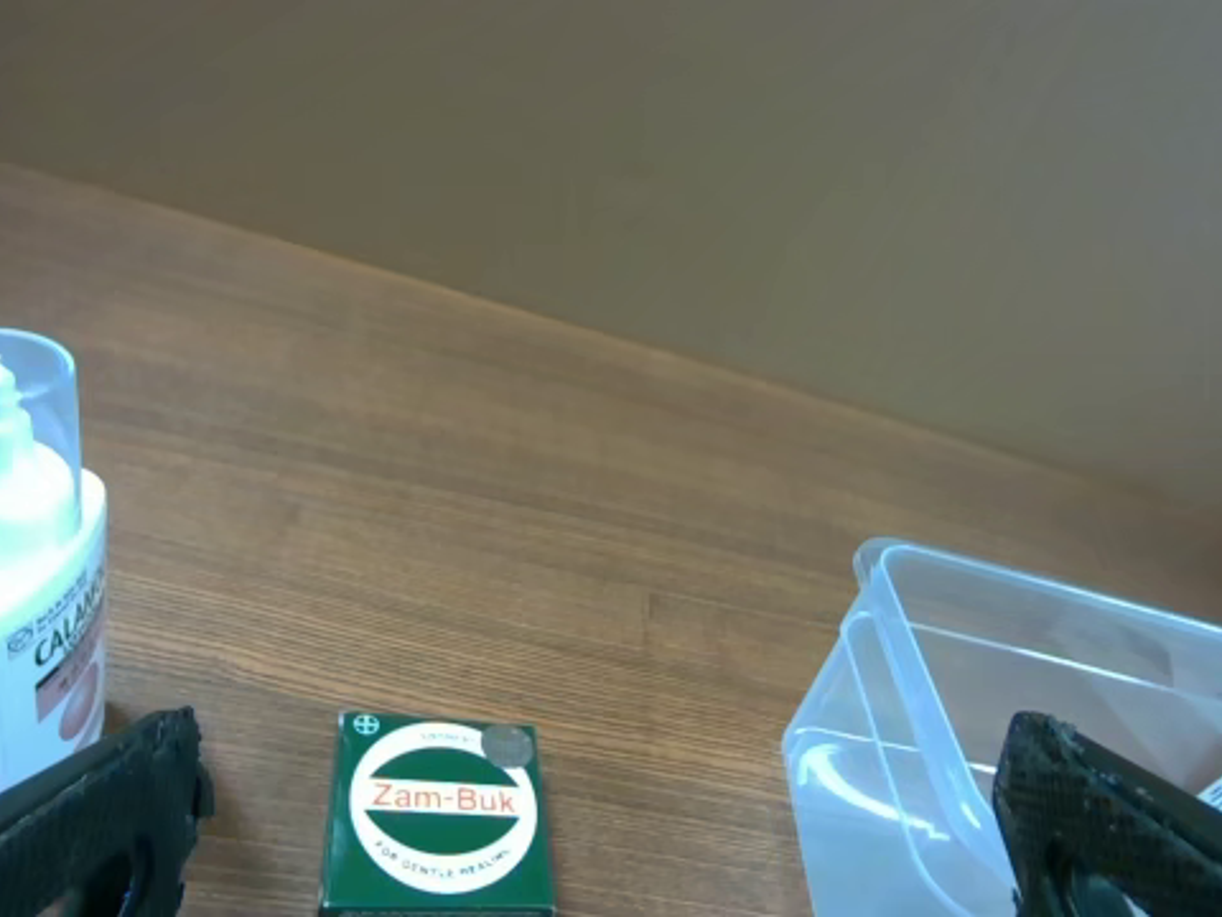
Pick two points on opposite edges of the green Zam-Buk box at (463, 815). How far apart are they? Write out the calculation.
Actual span ~ 6.3 cm
Endpoints: (329, 815), (546, 815)
Span in pixels = 546 - 329 = 217 px
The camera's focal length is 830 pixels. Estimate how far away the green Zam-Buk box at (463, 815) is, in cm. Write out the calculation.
Distance = focal length * actual span / span in pixels = 830 * 6.3 / 217 = 24.1 cm
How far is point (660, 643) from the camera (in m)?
0.367
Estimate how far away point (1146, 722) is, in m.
0.346
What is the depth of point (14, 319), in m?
0.413
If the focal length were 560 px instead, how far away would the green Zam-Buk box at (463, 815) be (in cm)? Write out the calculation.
Distance = focal length * actual span / span in pixels = 560 * 6.3 / 217 = 16.3 cm
